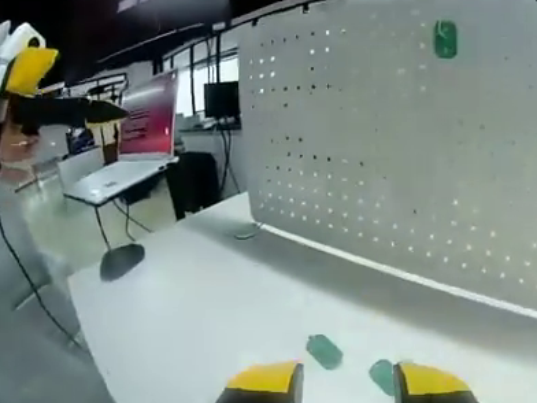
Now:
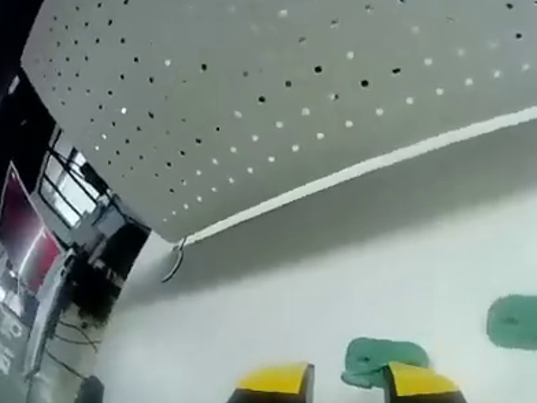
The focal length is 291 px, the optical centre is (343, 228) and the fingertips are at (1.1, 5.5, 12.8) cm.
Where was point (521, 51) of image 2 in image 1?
[522, 270]
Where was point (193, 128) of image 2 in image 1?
[317, 167]
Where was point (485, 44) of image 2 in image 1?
[502, 254]
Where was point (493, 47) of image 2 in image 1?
[507, 259]
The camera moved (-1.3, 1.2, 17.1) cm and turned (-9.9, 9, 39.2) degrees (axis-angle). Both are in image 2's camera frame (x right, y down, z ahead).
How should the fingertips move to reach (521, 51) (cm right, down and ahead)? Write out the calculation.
Same point in image 1: (522, 270)
Lens distortion: too large to triangulate
Depth by eye ≈ 16.1 cm
Right of the camera ≈ 13.7 cm
Down from the camera ≈ -13.6 cm
Offset = (right, down, depth) − fingertips = (13.7, -13.6, 16.1) − (1.1, 5.5, 12.8) = (12.6, -19.1, 3.3) cm
Between the fingers? no
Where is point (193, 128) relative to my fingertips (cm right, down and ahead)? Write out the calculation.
Same point in image 1: (317, 167)
Lens distortion: too large to triangulate
Depth by eye ≈ 22.6 cm
Right of the camera ≈ -13.5 cm
Down from the camera ≈ -9.1 cm
Offset = (right, down, depth) − fingertips = (-13.5, -9.1, 22.6) − (1.1, 5.5, 12.8) = (-14.6, -14.6, 9.8) cm
Between the fingers? no
